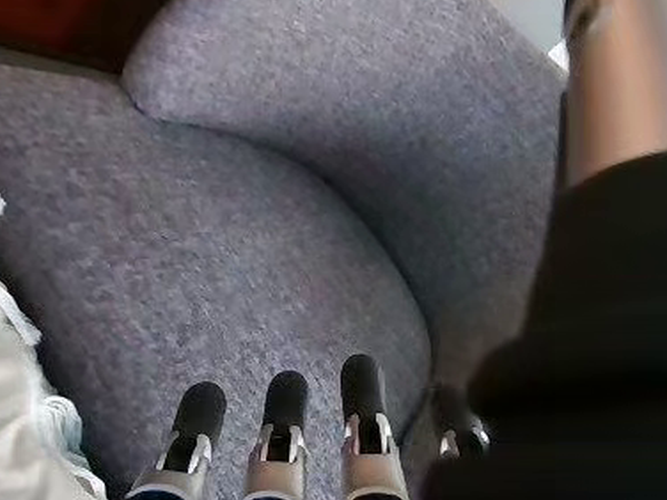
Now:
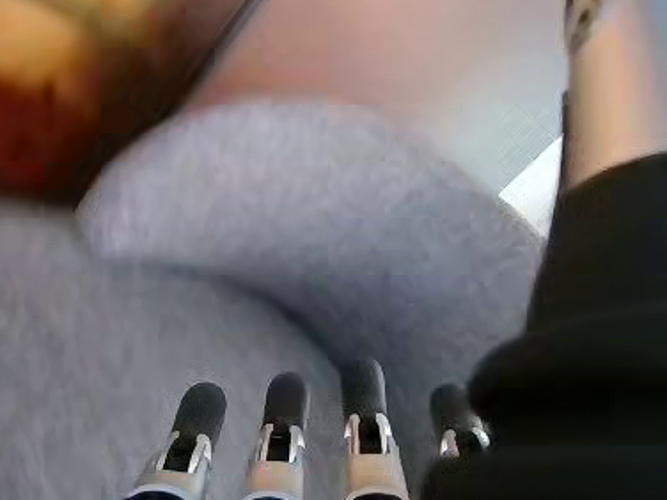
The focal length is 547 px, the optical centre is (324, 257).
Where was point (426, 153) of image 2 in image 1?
[476, 8]
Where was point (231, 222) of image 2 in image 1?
[273, 83]
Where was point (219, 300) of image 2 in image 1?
[262, 163]
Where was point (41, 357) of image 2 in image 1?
[113, 212]
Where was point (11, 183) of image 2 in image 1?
[38, 39]
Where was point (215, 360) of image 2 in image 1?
[262, 221]
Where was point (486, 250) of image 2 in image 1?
[530, 116]
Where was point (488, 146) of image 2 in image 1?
[541, 0]
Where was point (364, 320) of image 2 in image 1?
[401, 185]
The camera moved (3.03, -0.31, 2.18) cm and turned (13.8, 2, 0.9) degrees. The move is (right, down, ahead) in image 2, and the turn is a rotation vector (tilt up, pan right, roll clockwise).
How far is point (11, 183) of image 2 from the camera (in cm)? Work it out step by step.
Same point in image 1: (38, 39)
Lens distortion: small
Without the rotation = (38, 39) rotated by (-13.8, -2, -0.9) degrees = (30, 183)
Parallax in x = 30 - 11 = 19 px
Pixels from centre = 30 - 324 = -294 px
Depth = (focal length * move right - pixels from centre * move ahead) / parallax = (547 * 3.03 - (-294) * 2.18) / 19 = (1657.41 - (-640.92)) / 19 = 2298.33 / 19 = 121.0 cm
